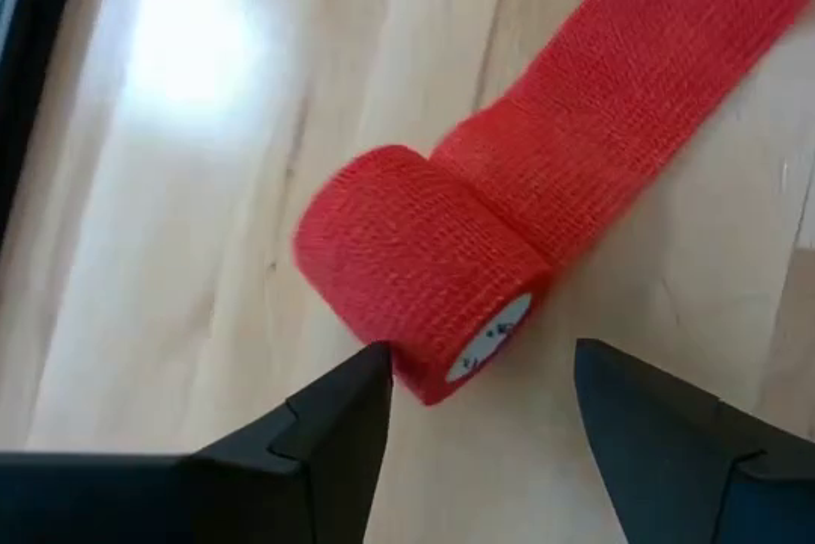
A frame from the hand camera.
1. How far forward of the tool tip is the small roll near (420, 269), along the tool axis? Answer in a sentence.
Looking down the gripper's axis, the fingertips are behind the small roll near (420, 269) by 0.8 centimetres.
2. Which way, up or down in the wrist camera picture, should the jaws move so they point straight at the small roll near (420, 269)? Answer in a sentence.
The gripper, to aim squarely at the small roll near (420, 269), must move in the image up.
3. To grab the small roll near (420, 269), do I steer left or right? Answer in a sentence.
Measured against the claw, the small roll near (420, 269) lies left.
